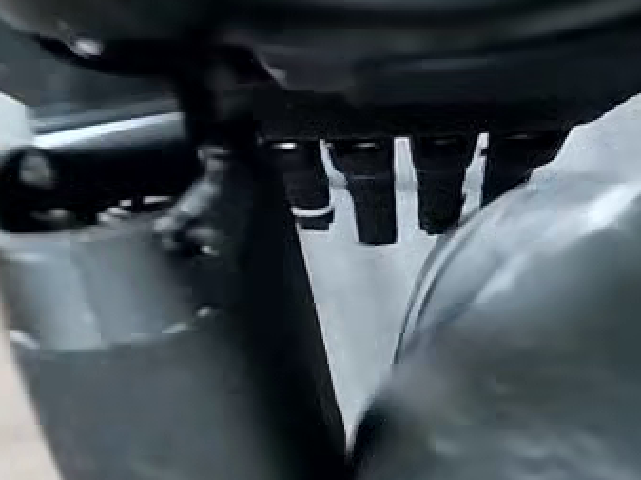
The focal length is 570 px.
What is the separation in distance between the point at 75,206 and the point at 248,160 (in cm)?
2.0

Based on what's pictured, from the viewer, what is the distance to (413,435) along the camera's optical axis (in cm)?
7.9

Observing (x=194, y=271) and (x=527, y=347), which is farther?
(x=527, y=347)

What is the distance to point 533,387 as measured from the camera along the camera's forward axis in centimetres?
7.8

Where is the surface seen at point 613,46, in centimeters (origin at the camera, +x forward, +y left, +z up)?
(5.4, -2.8, 1.8)

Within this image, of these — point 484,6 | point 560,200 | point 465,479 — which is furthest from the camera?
point 560,200

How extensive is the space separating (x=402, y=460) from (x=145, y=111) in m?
0.06

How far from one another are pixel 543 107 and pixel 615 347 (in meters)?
0.04

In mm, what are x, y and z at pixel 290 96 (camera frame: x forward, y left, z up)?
(64, 3, 15)

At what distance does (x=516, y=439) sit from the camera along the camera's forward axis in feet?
0.24

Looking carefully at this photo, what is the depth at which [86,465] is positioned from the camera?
0.215ft

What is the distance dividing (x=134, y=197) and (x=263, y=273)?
0.65 inches

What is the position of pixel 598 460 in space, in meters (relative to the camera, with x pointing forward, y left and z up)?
(0.067, -0.034, -0.027)

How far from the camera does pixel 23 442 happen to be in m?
0.44

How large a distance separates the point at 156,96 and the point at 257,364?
0.03 m

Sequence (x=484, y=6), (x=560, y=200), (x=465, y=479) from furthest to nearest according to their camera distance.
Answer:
(x=560, y=200)
(x=465, y=479)
(x=484, y=6)

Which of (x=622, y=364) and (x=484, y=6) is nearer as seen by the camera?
(x=484, y=6)

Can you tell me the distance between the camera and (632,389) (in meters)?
0.07

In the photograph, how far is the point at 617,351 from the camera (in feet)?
0.26

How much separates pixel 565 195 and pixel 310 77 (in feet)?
0.23

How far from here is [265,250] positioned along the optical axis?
2.48 inches

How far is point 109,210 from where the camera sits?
2.60 inches
